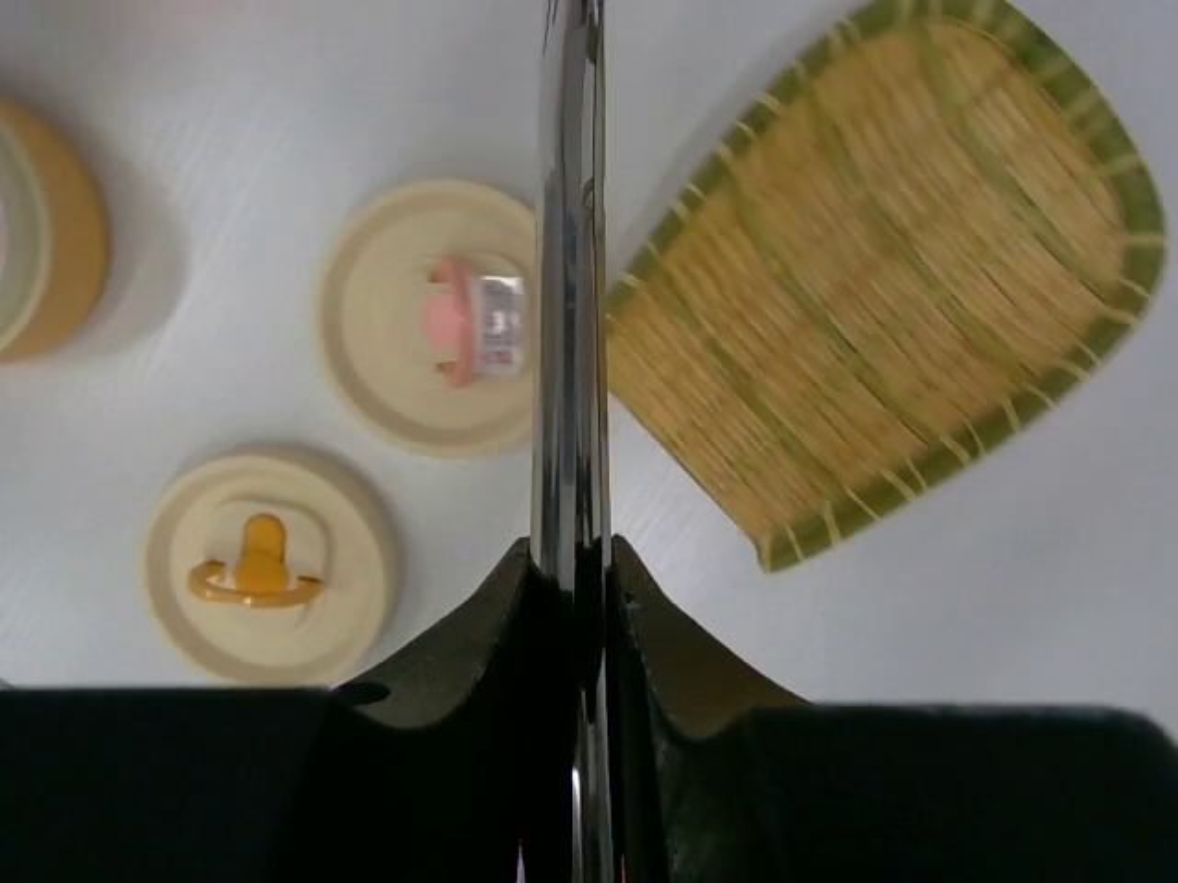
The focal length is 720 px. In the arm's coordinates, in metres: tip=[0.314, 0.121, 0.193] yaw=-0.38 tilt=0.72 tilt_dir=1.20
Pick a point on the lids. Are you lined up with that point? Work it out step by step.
Lids: at (387, 350)
Spot straight below the gripper: (570, 545)
Offset right in the picture ~ -0.081 m
Offset up in the picture ~ 0.036 m
Picture right, in the arm's axes = (cos(yaw), sin(yaw)) = (cos(-0.38), sin(-0.38)) = (0.929, -0.371)
Picture up, in the arm's axes = (-sin(yaw), cos(yaw)) = (0.371, 0.929)
Move = offset right * picture right + offset up * picture up = -0.081 * (0.929, -0.371) + 0.036 * (0.371, 0.929) = (-0.062, 0.063) m
Goal = tip + move = (0.314, 0.121) + (-0.062, 0.063) = (0.252, 0.184) m
Distance to move = sqrt((-0.062)**2 + 0.063**2) = 0.088 m
Lined up (within 0.02 m)? 0.088 >= 0.02, so no
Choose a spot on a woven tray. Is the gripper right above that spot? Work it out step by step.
Woven tray: at (884, 276)
Spot straight below the gripper: (570, 545)
Offset right in the picture ~ 0.127 m
Offset up in the picture ~ 0.069 m
Picture right, in the arm's axes = (cos(yaw), sin(yaw)) = (cos(-0.38), sin(-0.38)) = (0.929, -0.371)
Picture up, in the arm's axes = (-sin(yaw), cos(yaw)) = (0.371, 0.929)
Move = offset right * picture right + offset up * picture up = 0.127 * (0.929, -0.371) + 0.069 * (0.371, 0.929) = (0.144, 0.017) m
Goal = tip + move = (0.314, 0.121) + (0.144, 0.017) = (0.458, 0.138) m
Distance to move = sqrt(0.144**2 + 0.017**2) = 0.145 m
Lined up (within 0.02 m)? 0.145 >= 0.02, so no
